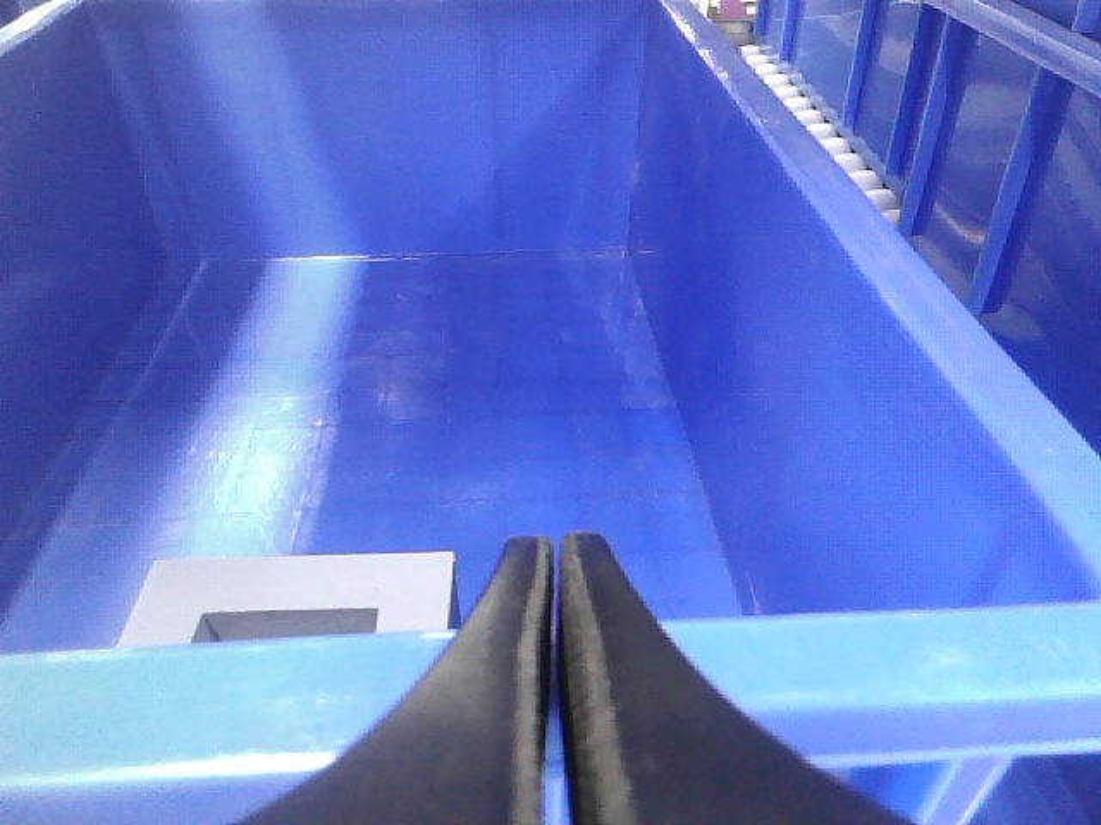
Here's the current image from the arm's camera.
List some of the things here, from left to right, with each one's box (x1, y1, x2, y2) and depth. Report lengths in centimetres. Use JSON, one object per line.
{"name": "blue plastic bin", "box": [0, 0, 1101, 823], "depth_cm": 55.6}
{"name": "white box", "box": [117, 552, 454, 646], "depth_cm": 25.0}
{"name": "white roller track", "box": [740, 45, 900, 223], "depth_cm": 92.3}

